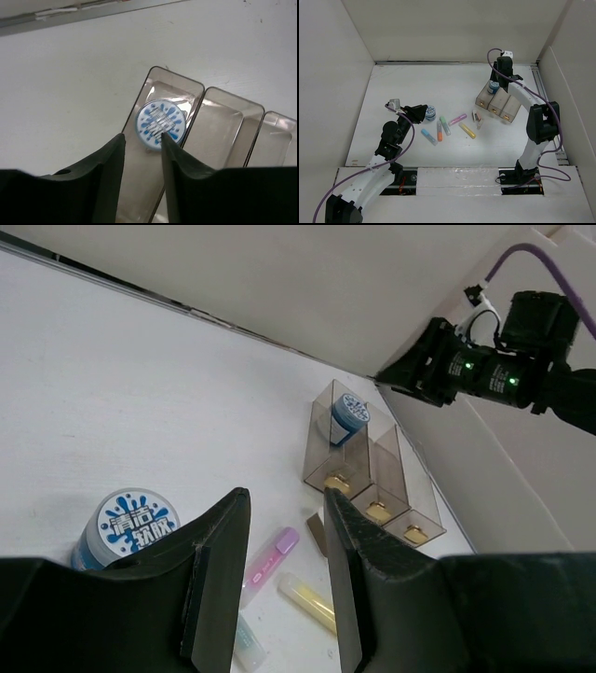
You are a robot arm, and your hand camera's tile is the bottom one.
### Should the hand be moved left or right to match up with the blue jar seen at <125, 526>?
Left, no doubt.

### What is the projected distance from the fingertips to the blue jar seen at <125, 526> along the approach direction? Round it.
0.04 m from the fingertips.

